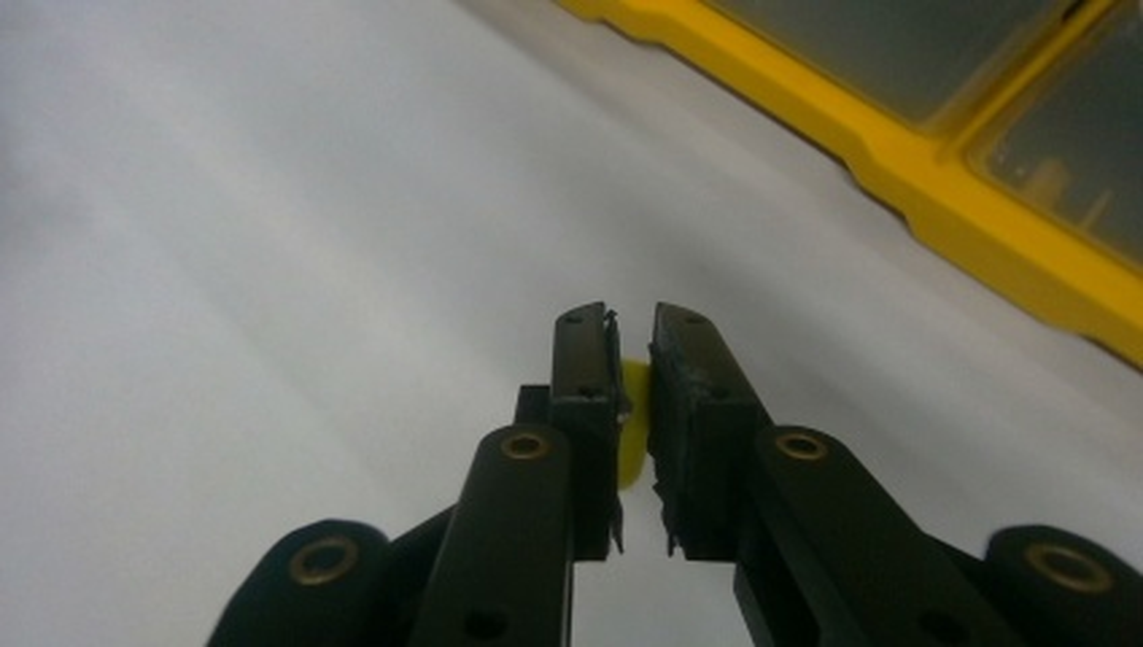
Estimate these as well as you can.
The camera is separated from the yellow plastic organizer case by 15.2 centimeters.
